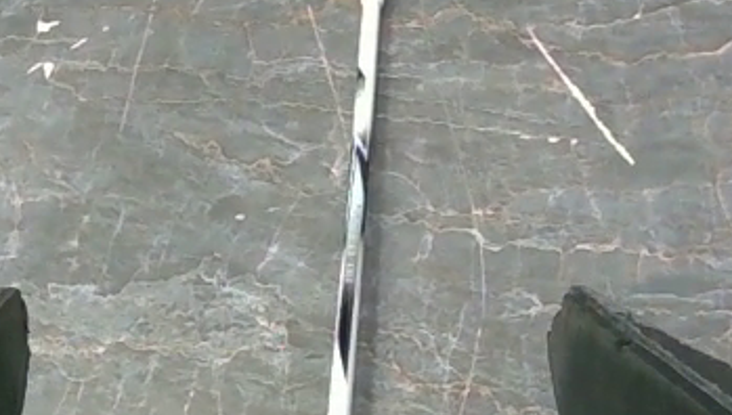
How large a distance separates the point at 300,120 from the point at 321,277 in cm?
6.6

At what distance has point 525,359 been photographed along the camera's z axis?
289mm

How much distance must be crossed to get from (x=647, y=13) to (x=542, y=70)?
4.4cm

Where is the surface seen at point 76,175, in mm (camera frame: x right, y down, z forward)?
(-116, -13, 353)

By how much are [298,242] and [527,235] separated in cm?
7.9

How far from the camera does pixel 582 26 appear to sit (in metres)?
0.343

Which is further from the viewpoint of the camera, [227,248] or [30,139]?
[30,139]

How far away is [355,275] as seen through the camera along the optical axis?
1.018 feet

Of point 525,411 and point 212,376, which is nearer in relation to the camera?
point 525,411

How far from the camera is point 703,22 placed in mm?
334

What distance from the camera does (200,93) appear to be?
361mm

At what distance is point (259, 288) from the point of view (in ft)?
1.038

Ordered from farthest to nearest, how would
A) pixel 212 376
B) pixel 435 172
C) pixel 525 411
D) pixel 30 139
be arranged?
1. pixel 30 139
2. pixel 435 172
3. pixel 212 376
4. pixel 525 411

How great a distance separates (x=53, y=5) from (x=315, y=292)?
0.194m

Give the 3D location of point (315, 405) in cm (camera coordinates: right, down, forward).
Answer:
(-1.7, 6.4, 29.4)

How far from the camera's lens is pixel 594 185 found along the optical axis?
1.024 feet

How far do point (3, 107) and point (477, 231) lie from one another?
0.210 m

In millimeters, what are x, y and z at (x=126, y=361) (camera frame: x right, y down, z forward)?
(-84, 54, 312)

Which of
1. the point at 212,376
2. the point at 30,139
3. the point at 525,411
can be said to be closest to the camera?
the point at 525,411

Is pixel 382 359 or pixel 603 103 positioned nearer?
pixel 382 359

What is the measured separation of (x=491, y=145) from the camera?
0.326 m

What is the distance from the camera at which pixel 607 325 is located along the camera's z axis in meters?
0.126

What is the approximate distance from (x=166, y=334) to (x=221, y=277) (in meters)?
0.027
